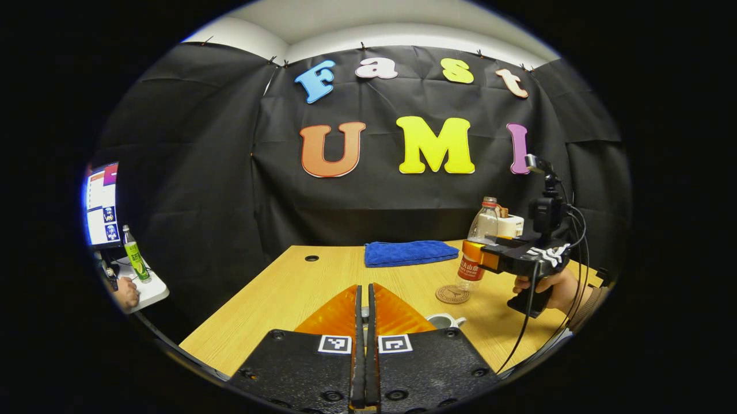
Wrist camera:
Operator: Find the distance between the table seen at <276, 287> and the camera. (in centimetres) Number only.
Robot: 41
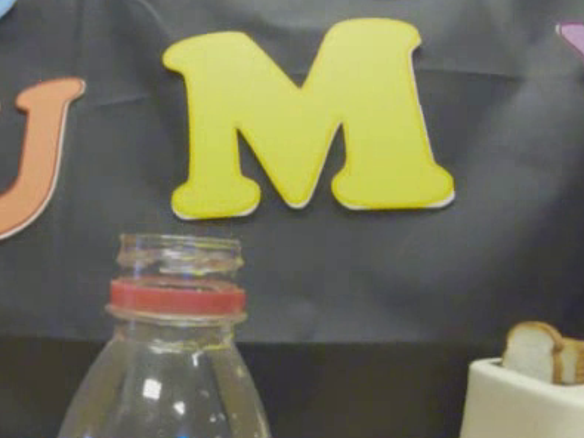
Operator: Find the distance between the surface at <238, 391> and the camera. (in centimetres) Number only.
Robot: 10
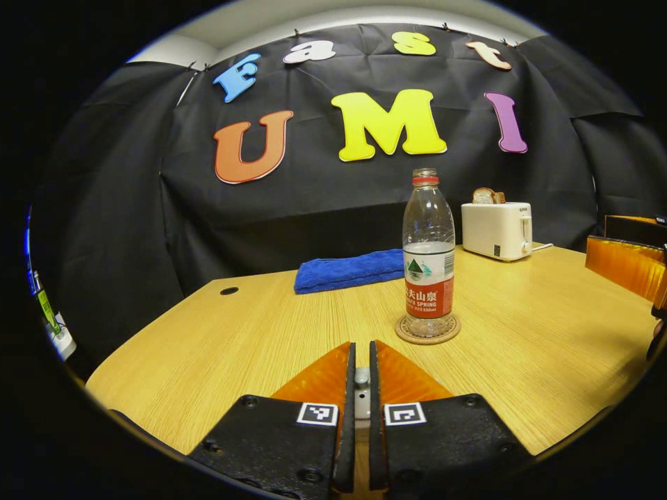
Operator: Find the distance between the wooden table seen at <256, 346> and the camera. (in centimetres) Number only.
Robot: 27
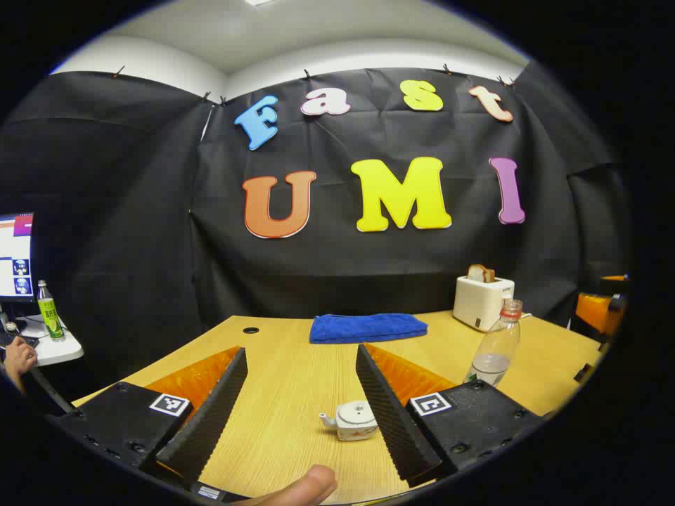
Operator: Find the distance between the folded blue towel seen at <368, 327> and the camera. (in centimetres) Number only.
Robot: 58
